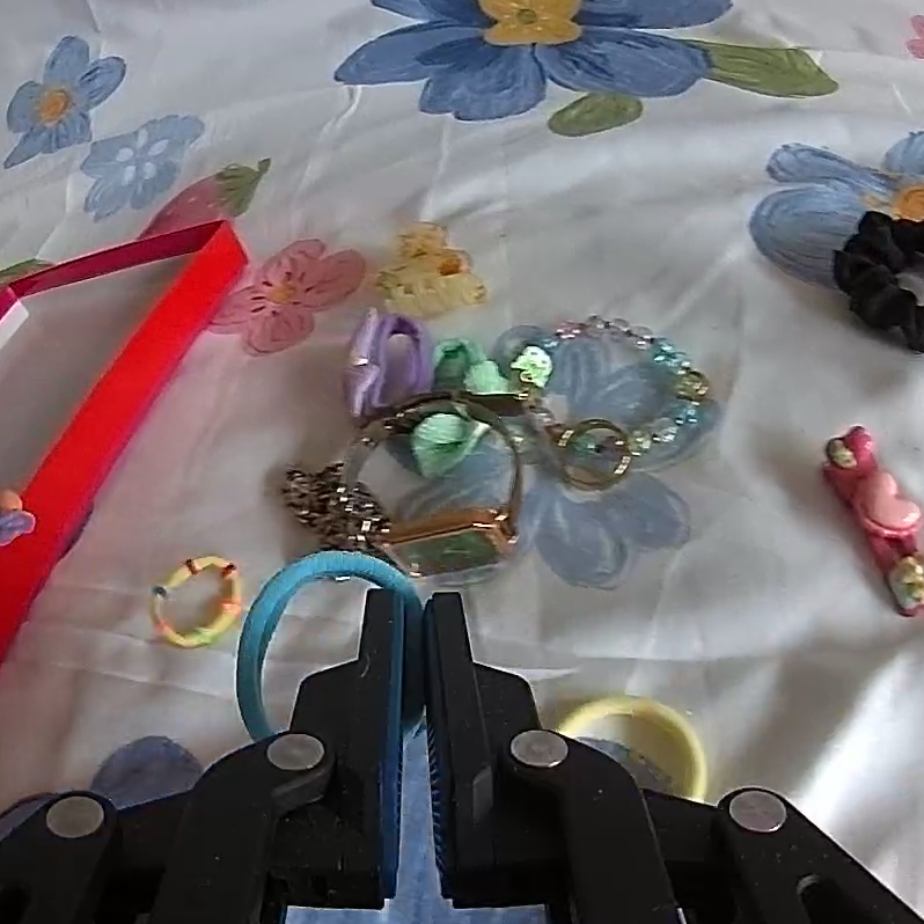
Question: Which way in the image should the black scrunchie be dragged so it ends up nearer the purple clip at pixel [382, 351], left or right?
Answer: left

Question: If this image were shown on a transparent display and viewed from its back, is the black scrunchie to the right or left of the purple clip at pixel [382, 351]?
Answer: left

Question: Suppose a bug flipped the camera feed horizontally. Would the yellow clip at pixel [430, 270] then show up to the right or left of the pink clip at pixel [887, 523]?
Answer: right

